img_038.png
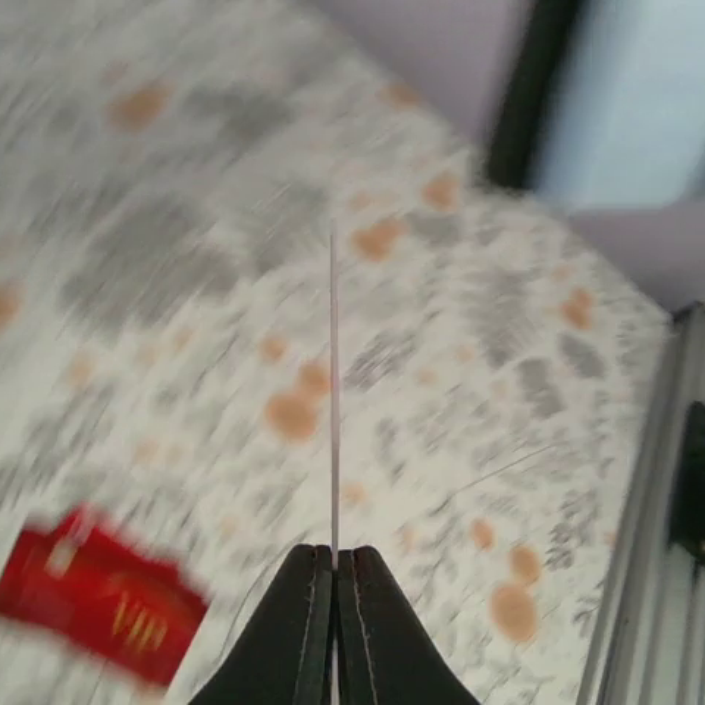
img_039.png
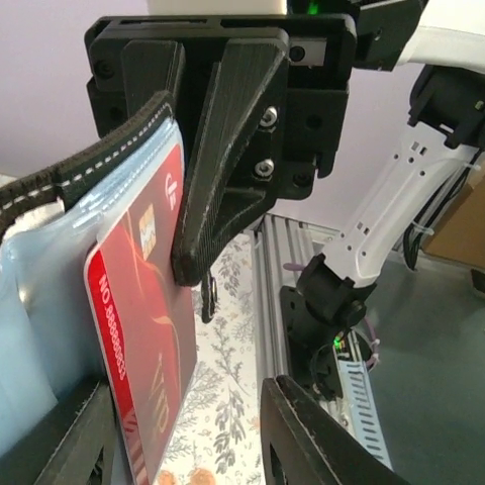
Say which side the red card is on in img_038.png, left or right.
left
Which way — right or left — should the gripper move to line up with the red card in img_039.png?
left
